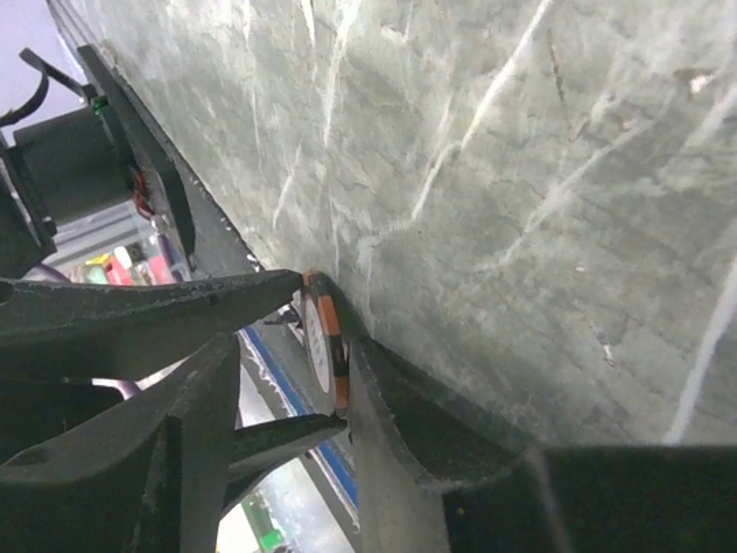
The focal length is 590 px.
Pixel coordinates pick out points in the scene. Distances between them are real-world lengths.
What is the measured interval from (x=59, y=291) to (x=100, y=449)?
0.290ft

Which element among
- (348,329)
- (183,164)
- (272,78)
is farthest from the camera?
(183,164)

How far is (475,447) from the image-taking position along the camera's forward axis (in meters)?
0.079

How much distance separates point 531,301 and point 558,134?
0.025 metres

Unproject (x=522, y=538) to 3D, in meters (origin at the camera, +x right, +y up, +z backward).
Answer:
(0.008, -0.014, -0.033)

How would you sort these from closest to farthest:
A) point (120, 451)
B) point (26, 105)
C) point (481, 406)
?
point (120, 451)
point (481, 406)
point (26, 105)

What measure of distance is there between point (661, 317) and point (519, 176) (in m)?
0.023

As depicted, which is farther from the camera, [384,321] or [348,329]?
[348,329]

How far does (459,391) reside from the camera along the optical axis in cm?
11.4

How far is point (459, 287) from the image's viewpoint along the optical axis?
99mm

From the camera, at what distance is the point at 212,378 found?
10.6 centimetres

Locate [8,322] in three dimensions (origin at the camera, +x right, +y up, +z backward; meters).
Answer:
(-0.088, -0.011, -0.137)

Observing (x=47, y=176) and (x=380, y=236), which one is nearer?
(x=380, y=236)

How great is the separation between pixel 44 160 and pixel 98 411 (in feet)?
0.660

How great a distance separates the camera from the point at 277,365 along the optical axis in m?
0.259

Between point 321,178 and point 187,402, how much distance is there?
0.060m

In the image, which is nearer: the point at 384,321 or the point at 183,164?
the point at 384,321

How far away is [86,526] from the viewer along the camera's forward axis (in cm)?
4.8

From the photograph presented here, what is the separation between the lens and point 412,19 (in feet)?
0.260

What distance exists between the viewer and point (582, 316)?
0.075 meters

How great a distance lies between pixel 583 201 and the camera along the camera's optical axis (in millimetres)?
67

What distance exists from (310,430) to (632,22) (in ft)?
0.404

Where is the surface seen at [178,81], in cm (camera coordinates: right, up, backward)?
(-7.1, 7.3, -21.4)
